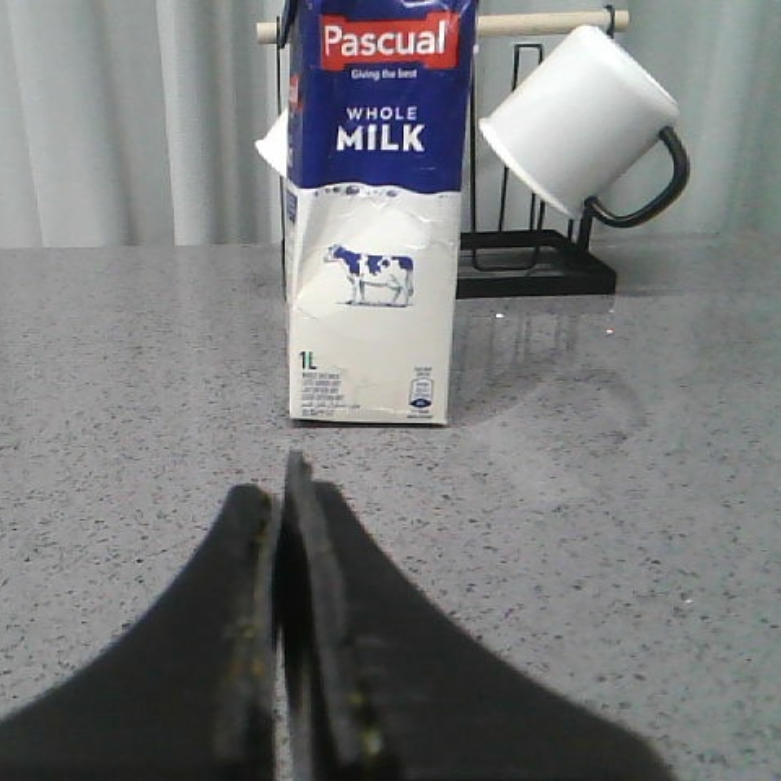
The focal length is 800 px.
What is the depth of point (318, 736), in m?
0.07
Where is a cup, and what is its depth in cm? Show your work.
Pixel: (589, 113)
Edge pixels: (531, 73), (666, 208)
Apparent size = √((666 - 531)² + (208 - 73)²) = 191 px
Physical size ≈ 11.7 cm
Depth = focal length × physical size / apparent size = 800 × 11.7 / 191 = 49.0 cm
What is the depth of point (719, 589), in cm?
26.4
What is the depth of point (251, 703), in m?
0.06
